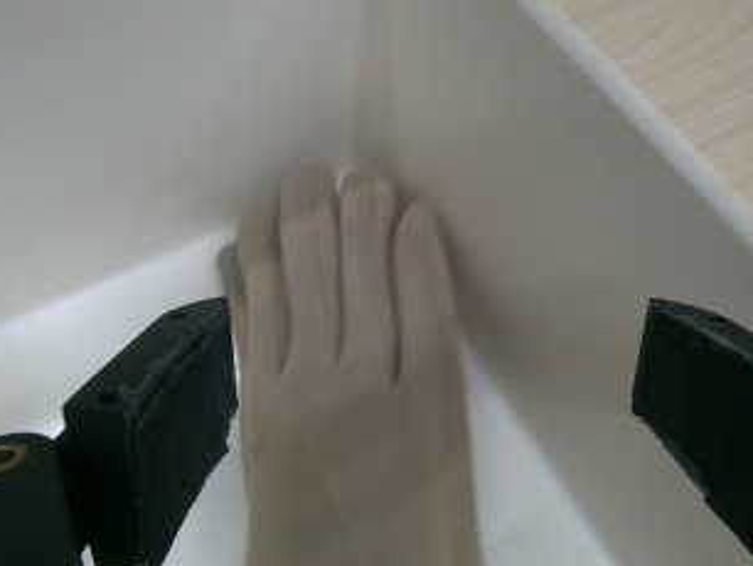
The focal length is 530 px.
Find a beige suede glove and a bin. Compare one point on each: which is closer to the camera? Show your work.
Beige suede glove: pixel (343, 311), depth ≈ 22.7 cm
Bin: pixel (87, 126), depth ≈ 18.2 cm
Comparison: 18.2 < 22.7
Closer: bin
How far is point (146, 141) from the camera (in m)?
0.198
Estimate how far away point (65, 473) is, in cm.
6.3
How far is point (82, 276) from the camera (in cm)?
22.3
